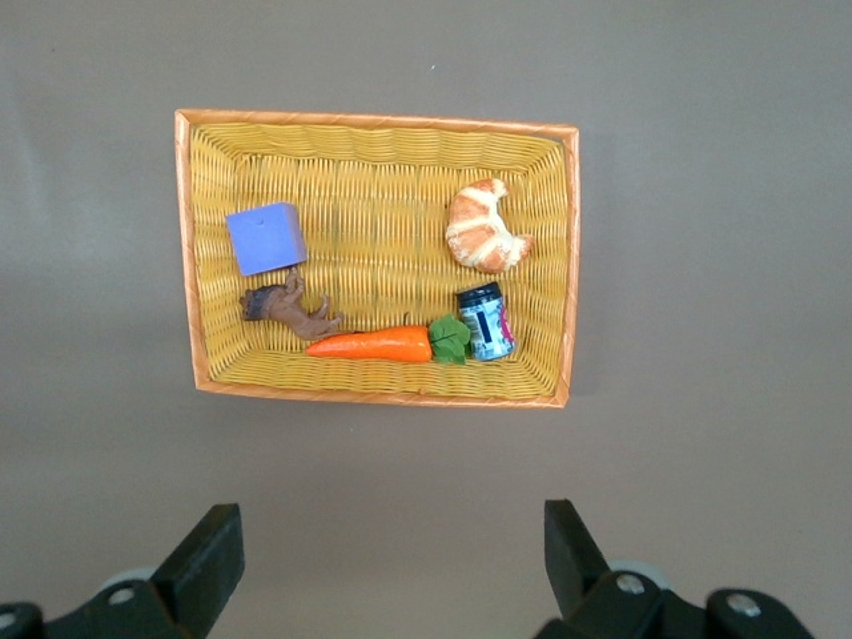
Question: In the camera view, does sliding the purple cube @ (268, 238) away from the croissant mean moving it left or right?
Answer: left

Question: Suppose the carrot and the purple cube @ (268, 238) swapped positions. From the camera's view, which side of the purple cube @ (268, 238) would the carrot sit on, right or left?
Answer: left

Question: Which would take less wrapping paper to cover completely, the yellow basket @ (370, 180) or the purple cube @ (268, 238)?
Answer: the purple cube

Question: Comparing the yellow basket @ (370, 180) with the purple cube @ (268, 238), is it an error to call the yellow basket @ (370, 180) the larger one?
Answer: no

